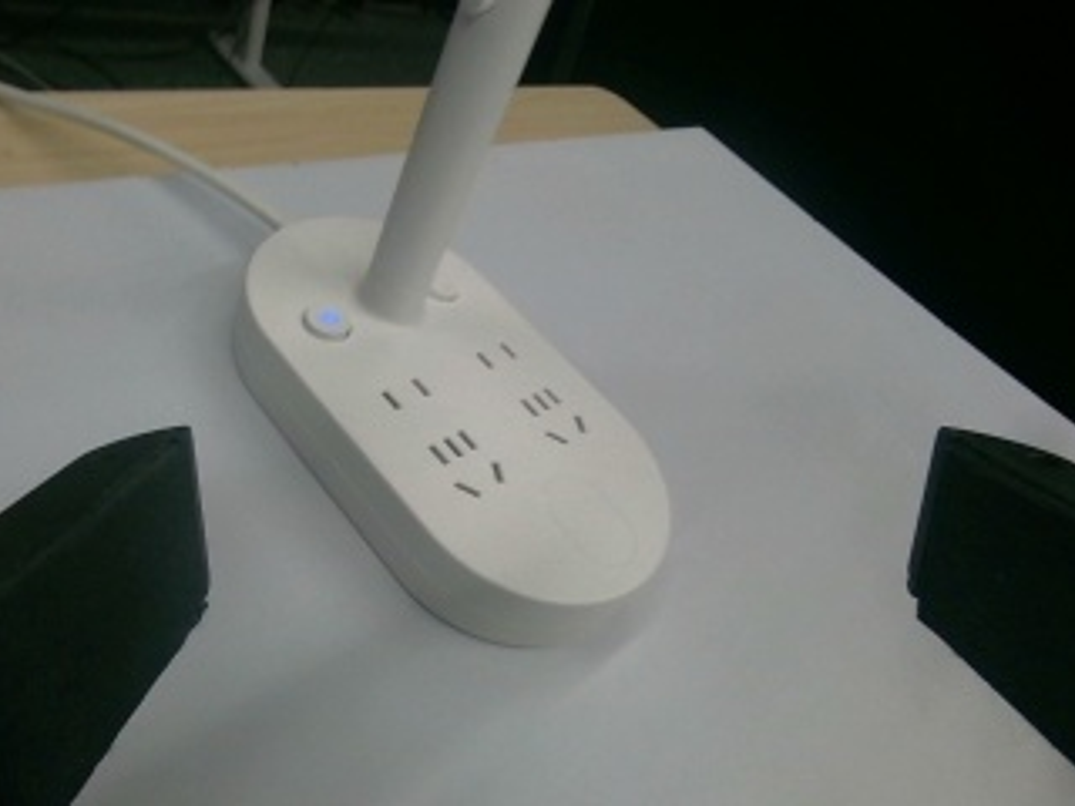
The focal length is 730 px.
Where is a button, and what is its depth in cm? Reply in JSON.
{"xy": [324, 317], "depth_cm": 24.0}
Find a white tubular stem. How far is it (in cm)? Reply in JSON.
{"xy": [492, 35], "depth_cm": 18.6}
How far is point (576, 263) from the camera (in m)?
0.39
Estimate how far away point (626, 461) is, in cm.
25.4
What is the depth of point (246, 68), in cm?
165.2
